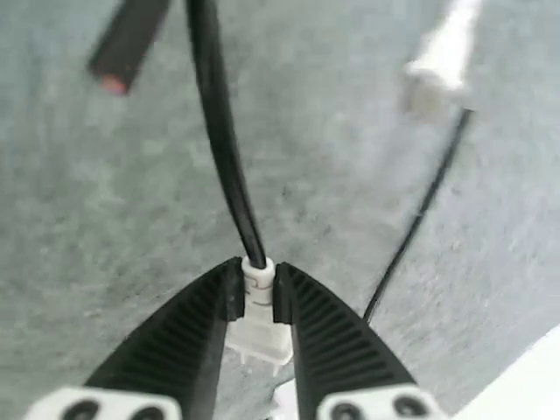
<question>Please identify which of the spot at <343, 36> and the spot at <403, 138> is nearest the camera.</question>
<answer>The spot at <343, 36>.</answer>
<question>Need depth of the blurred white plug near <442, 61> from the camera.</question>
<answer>20.2 cm.</answer>
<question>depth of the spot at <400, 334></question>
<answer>31.8 cm.</answer>
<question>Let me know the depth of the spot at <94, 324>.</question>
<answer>15.5 cm.</answer>
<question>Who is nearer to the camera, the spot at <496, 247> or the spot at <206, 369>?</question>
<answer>The spot at <206, 369>.</answer>
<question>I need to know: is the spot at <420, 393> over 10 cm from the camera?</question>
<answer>No.</answer>
